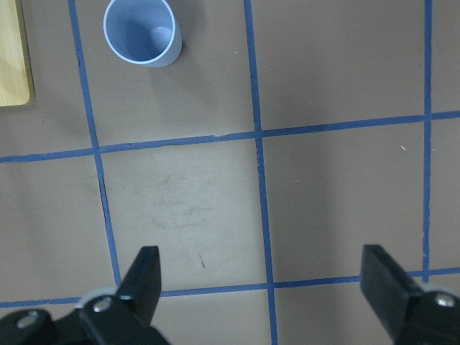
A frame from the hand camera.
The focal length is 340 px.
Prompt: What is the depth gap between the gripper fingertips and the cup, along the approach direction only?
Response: 12.7in.

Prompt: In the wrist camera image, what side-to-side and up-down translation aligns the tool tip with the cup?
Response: Left 5.7in, then up 6.5in.

